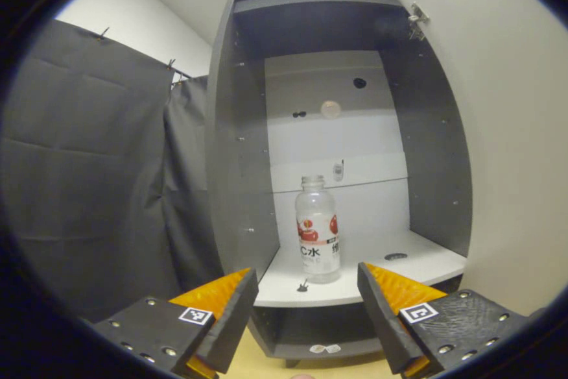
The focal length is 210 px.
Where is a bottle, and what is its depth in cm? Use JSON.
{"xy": [316, 220], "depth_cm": 30.9}
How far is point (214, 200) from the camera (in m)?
0.238
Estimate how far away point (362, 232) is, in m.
0.522
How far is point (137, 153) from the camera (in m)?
0.812
